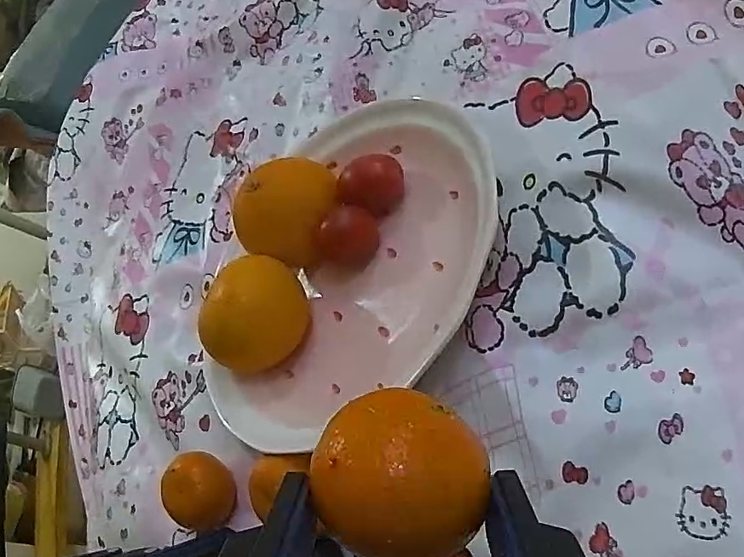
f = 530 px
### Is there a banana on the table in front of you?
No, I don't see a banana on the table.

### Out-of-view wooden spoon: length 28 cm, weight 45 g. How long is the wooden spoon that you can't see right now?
The wooden spoon is 28 cm long.

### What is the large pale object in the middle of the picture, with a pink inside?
A plate

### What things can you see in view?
I can see several orange fruits, two small red tomato-like fruits, a pink and white dish, a cartoon-patterned tablecloth and my dark gripper.

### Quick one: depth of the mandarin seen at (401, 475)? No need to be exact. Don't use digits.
Four inches.

